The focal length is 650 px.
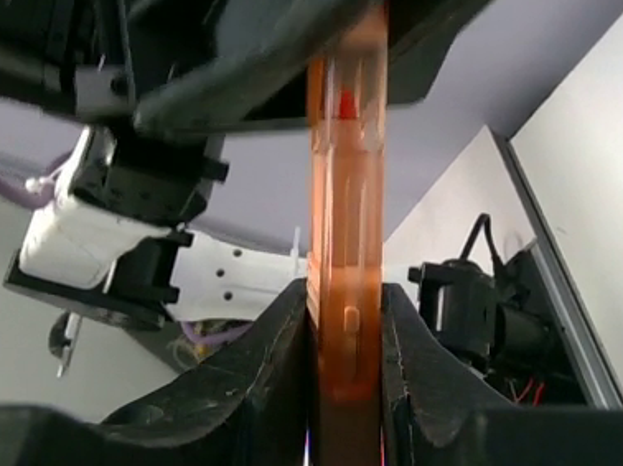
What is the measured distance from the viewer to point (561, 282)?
58.1cm

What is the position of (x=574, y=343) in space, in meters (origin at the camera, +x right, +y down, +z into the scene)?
(0.225, 0.095, 0.538)

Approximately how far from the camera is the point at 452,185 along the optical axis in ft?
2.595

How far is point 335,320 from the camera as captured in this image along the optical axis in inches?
4.69

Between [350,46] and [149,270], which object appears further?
[149,270]

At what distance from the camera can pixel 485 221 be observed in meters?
0.636

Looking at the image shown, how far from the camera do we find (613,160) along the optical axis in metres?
0.569

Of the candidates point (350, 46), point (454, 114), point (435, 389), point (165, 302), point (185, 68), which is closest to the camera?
point (435, 389)

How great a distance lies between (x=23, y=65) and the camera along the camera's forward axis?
22.1 centimetres

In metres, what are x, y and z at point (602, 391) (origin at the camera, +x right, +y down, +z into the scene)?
(0.233, 0.127, 0.501)

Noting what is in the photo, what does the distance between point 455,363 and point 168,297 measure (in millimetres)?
413

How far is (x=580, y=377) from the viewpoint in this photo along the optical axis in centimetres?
52.1

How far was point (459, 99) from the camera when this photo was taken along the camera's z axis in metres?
0.733

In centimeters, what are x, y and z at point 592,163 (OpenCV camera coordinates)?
(26.8, -6.6, 59.3)

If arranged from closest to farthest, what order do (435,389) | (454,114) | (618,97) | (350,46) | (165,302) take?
(435,389)
(350,46)
(165,302)
(618,97)
(454,114)

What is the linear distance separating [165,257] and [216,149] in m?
0.221

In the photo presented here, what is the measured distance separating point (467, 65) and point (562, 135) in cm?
13.5

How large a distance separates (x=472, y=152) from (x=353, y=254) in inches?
26.92

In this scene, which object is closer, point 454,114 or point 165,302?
point 165,302

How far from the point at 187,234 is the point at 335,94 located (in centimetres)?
39.2

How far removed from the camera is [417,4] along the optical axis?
0.100 metres

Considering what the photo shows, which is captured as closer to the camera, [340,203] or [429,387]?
[429,387]

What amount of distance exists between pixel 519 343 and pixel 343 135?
46.8 centimetres
